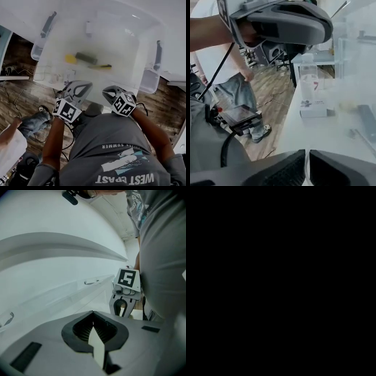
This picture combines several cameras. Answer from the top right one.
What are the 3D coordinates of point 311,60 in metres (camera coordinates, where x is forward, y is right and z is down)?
(0.341, 0.093, -0.113)

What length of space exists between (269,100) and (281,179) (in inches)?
76.78

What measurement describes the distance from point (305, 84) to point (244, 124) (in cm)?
23.6

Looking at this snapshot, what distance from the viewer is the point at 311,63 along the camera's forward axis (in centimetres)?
34.3

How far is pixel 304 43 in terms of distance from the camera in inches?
4.09

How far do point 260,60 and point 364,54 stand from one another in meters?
0.430

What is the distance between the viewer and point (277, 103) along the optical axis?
6.010ft

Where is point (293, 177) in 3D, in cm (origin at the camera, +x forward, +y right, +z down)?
(7.4, 0.6, 7.3)

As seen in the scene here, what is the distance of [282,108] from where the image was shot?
166.3cm

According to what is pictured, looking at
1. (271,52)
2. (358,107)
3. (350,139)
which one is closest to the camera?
(271,52)

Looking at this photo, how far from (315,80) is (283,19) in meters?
0.276

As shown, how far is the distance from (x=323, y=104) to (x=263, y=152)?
1.038 meters

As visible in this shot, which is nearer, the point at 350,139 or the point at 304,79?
the point at 350,139

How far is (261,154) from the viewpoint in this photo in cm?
104.8

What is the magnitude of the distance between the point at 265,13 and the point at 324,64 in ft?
3.568

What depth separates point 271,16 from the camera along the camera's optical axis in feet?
0.342

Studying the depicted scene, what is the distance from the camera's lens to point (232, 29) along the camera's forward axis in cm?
14.1

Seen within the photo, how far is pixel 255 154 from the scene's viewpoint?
1.070 metres

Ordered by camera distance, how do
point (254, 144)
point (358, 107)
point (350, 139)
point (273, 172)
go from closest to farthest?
1. point (273, 172)
2. point (350, 139)
3. point (358, 107)
4. point (254, 144)

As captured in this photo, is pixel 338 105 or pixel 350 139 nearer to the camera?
pixel 350 139

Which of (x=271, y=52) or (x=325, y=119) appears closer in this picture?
(x=271, y=52)

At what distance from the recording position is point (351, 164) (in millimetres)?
55

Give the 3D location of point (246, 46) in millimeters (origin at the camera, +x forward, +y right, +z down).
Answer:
(157, -58, -72)
